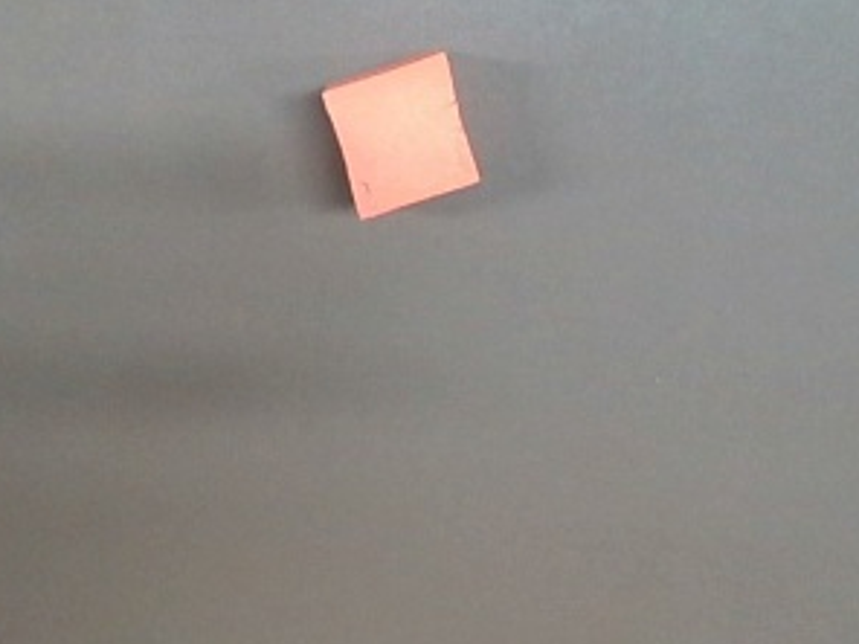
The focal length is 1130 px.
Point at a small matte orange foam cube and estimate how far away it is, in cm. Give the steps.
Location: (399, 126)
Edge pixels: (383, 70), (422, 198)
Apparent size = √((422 − 383)² + (198 − 70)²) = 134 px
Real size ≈ 6.4 cm
Depth = focal length × real size / apparent size = 1130 × 6.4 / 134 = 54.0 cm
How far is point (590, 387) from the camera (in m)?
0.621
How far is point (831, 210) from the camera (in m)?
0.582
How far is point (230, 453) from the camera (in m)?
0.644
